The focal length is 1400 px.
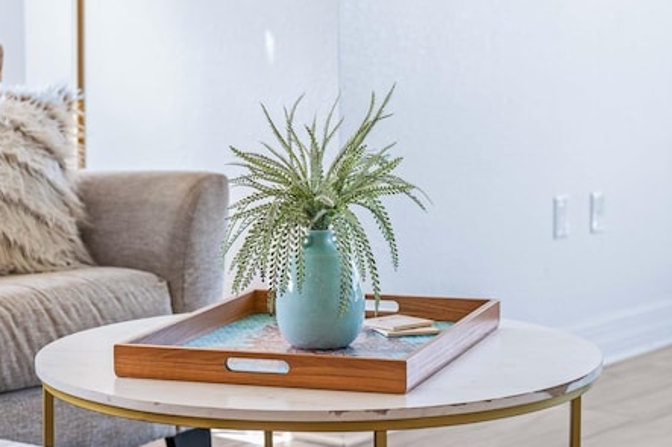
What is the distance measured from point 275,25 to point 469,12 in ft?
1.83

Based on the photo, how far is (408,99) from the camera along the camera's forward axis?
3.37 metres

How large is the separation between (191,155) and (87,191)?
467 millimetres

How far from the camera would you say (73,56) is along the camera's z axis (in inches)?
146

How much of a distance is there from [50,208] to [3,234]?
0.12 m

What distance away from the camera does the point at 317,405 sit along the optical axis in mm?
1694

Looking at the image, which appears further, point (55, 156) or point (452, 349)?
point (55, 156)

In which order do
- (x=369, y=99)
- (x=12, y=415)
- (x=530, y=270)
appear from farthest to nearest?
(x=530, y=270), (x=369, y=99), (x=12, y=415)

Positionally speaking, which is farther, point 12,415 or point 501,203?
point 501,203

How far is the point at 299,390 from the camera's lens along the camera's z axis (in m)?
1.78

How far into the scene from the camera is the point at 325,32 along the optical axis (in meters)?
3.19

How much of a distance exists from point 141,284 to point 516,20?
1.39m

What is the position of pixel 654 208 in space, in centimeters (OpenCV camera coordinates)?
(98, -5, 431)

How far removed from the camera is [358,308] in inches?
77.4

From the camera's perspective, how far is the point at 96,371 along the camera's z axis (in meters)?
1.89

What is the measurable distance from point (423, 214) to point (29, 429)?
1200mm

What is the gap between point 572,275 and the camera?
396 centimetres

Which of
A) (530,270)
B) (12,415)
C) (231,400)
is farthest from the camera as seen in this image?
(530,270)

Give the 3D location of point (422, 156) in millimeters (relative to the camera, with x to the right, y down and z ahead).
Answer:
(212, -164, 3422)

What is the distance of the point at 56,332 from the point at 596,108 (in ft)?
6.46

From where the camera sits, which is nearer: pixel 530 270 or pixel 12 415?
pixel 12 415

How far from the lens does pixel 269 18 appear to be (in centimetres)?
329

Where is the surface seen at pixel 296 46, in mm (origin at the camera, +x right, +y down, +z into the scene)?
(-92, -413, 3243)
